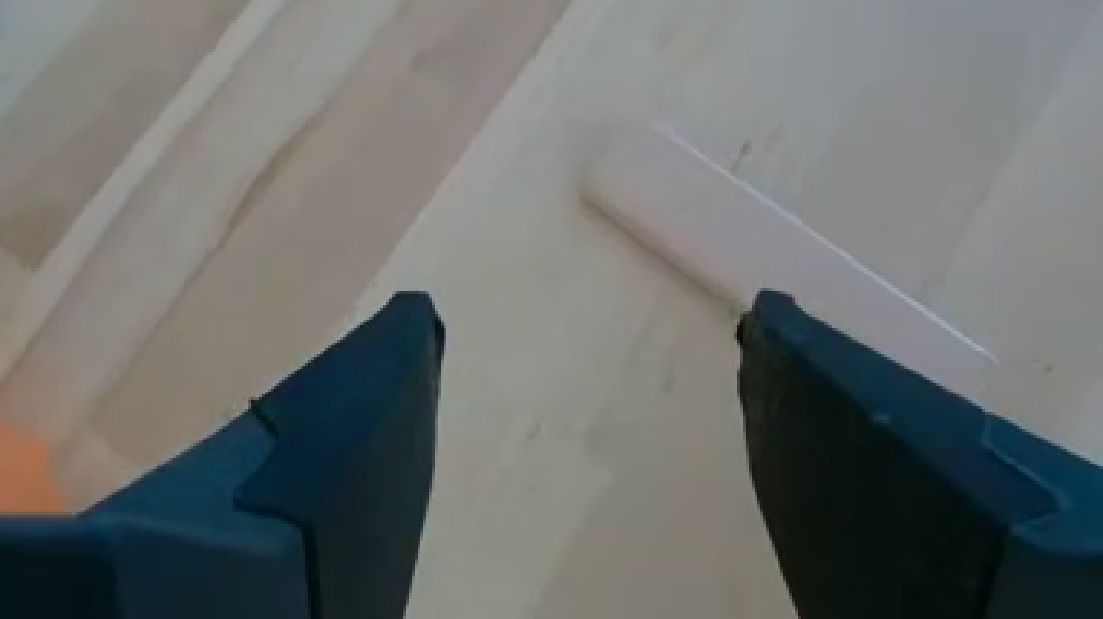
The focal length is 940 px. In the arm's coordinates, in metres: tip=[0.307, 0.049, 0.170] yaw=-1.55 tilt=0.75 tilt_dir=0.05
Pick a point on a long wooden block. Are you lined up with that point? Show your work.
Long wooden block: pixel (776, 240)
Where the gripper would land, going straight down: (551, 490)
Error right in the image: about 0.069 m
Error up in the image: about 0.071 m
Image right, in the arm's axes = (cos(yaw), sin(yaw)) = (cos(-1.55), sin(-1.55)) = (0.021, -1.000)
Image up, in the arm's axes = (-sin(yaw), cos(yaw)) = (1.000, 0.021)
Move = error right * image right + error up * image up = 0.069 * (0.021, -1.000) + 0.071 * (1.000, 0.021) = (0.072, -0.068) m
New position = tip + move = (0.307, 0.049) + (0.072, -0.068) = (0.379, -0.019) m
Distance to move = sqrt(0.072^2 + (-0.068)^2) = 0.099 m
Lined up (within 0.02 m)? 0.099 >= 0.02, so no
